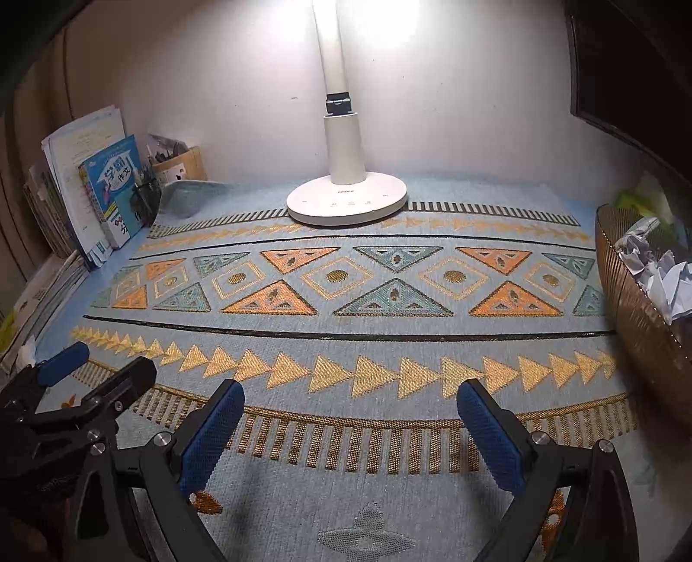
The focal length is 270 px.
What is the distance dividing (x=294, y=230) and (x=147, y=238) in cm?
30.3

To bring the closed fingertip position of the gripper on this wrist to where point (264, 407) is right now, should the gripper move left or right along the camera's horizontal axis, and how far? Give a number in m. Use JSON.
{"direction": "left", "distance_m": 0.052}

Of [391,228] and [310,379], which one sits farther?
[391,228]

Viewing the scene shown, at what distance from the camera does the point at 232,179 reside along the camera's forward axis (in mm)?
416

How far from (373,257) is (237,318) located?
0.130m

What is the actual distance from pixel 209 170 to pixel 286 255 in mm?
319

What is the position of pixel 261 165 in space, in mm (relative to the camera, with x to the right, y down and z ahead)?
(-152, -244, 397)

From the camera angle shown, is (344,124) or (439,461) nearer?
(439,461)

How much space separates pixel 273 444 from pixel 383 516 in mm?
71

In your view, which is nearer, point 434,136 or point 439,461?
point 439,461

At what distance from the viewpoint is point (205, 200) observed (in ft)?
1.287

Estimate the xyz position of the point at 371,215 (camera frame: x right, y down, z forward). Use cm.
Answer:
(2.5, -9.9, 27.6)

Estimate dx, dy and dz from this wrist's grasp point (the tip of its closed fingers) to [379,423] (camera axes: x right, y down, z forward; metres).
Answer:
(0.015, 0.026, 0.005)

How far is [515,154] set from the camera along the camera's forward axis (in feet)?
1.033

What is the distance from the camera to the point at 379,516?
0.098 meters

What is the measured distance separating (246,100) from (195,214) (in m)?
0.218

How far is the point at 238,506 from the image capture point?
103 millimetres

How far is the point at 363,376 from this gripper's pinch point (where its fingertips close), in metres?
0.029

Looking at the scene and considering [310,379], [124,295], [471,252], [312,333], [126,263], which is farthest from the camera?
[126,263]

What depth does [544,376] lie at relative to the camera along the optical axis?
0.135 meters

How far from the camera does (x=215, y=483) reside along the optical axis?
11.3 cm

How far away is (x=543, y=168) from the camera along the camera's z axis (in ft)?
1.032

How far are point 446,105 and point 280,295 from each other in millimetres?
358

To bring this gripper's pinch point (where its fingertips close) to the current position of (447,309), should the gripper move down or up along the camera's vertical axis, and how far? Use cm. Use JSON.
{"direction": "up", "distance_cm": 3.4}

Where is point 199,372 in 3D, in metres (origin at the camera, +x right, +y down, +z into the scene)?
(-0.109, 0.048, 0.169)

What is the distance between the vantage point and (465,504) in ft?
0.311

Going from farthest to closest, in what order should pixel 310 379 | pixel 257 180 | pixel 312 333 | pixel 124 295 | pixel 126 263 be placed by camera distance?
1. pixel 257 180
2. pixel 126 263
3. pixel 124 295
4. pixel 312 333
5. pixel 310 379
